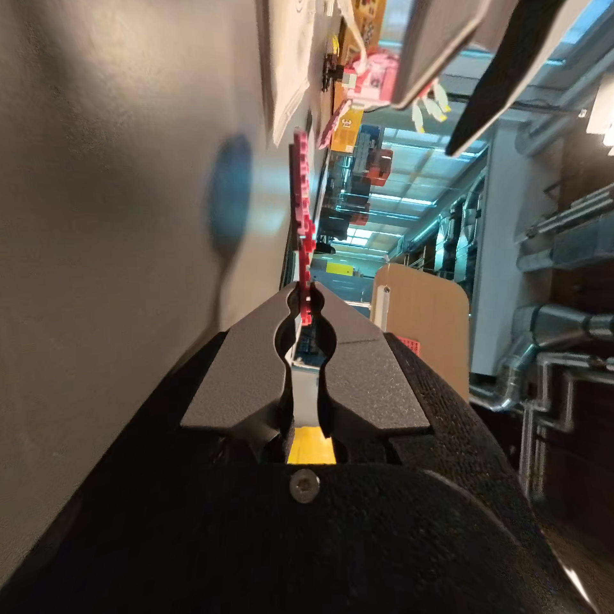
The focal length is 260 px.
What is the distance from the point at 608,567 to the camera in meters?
1.905

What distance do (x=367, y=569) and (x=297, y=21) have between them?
224mm

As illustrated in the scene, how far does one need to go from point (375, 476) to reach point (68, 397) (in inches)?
2.40

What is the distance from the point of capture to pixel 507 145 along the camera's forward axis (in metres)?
2.978

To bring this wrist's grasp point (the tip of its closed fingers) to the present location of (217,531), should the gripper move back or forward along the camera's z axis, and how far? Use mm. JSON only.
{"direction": "back", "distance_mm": 109}

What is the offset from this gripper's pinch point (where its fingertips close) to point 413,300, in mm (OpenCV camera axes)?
(224, 1, 385)

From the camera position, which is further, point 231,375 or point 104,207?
point 231,375

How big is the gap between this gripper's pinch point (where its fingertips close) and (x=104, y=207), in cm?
11.1

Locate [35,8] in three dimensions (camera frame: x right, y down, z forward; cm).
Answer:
(-3.6, -3.9, 3.4)

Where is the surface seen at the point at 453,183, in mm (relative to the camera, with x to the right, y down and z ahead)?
(2752, -2320, 4835)

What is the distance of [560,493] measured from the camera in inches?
92.54

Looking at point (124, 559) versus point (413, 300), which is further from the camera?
point (413, 300)

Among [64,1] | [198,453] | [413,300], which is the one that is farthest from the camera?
[413,300]

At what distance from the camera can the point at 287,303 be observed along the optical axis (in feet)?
0.372

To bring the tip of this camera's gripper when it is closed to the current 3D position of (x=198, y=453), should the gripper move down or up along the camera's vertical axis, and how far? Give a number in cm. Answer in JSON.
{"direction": "down", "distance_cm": 4.7}

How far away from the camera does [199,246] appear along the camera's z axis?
3.46 inches

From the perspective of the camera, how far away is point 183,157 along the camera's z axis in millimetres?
70

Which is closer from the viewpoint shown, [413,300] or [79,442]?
[79,442]

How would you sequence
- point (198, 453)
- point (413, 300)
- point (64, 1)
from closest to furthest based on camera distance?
point (64, 1), point (198, 453), point (413, 300)

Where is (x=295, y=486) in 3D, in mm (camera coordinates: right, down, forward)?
(-2, 36, 52)

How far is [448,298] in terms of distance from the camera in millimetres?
565

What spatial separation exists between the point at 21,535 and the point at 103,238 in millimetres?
54

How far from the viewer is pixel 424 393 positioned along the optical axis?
0.073m

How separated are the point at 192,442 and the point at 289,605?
3.6cm

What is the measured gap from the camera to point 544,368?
234.5 cm

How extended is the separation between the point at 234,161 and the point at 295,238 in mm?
41

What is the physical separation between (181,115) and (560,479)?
367.9 centimetres
